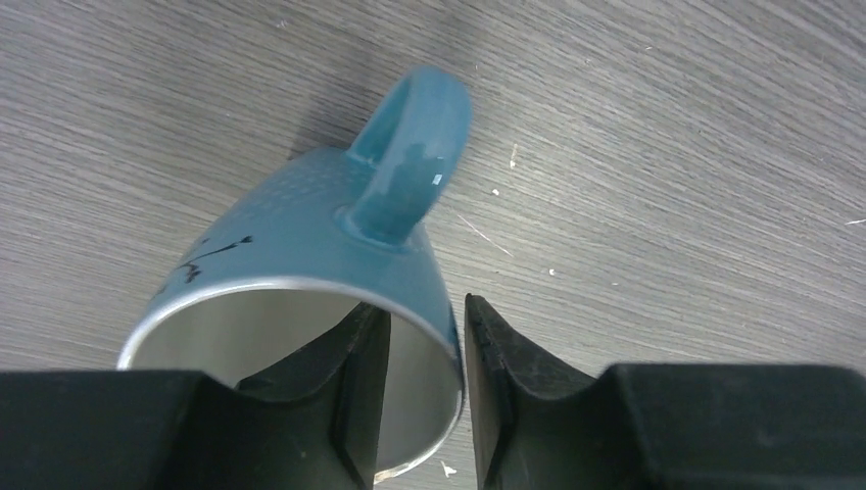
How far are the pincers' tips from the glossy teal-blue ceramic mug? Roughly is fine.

~6 cm

